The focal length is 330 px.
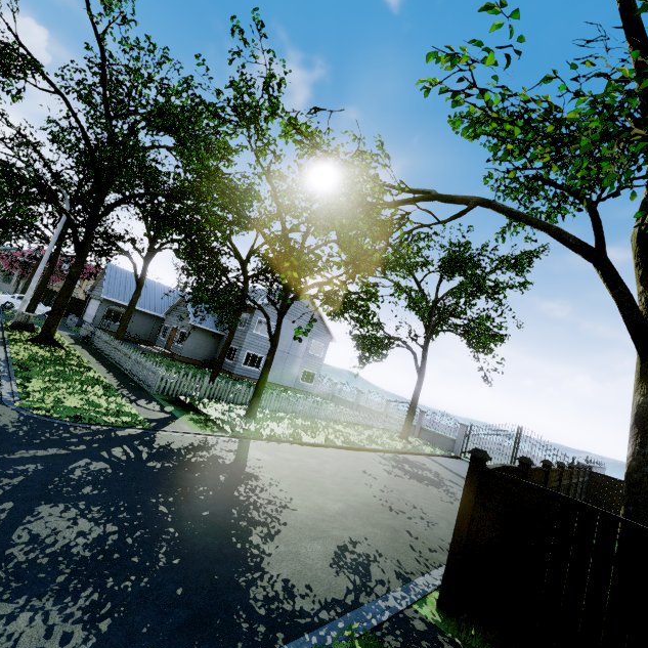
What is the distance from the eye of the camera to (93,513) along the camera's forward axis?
454 centimetres

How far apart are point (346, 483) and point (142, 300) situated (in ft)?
101

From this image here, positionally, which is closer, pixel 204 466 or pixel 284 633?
pixel 284 633

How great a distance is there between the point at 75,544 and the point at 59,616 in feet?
3.55

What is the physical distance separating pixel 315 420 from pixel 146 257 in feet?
59.8

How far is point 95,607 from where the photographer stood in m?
3.15

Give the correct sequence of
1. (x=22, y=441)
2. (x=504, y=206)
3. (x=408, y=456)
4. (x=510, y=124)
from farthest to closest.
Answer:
(x=408, y=456) → (x=504, y=206) → (x=22, y=441) → (x=510, y=124)

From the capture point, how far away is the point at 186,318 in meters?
28.9

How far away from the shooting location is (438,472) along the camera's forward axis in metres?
15.8

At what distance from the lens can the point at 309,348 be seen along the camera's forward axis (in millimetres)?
32750

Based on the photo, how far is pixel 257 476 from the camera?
25.8 ft

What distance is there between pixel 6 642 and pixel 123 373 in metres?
14.1

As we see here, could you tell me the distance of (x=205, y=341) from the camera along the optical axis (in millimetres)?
28933

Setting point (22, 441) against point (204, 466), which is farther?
point (204, 466)

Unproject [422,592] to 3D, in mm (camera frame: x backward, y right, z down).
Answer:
(-5142, 1537, 4204)

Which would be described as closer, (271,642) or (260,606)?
(271,642)

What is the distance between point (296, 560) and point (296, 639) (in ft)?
4.75

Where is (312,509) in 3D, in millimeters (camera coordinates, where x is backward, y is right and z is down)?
(-6989, -244, 3952)

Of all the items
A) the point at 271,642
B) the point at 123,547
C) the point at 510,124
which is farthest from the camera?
the point at 510,124

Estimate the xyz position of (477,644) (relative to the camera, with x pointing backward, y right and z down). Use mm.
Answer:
(-4201, 1962, 4101)

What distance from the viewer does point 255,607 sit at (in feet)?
12.4

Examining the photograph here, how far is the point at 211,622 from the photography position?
339 centimetres

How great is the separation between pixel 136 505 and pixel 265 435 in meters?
6.88
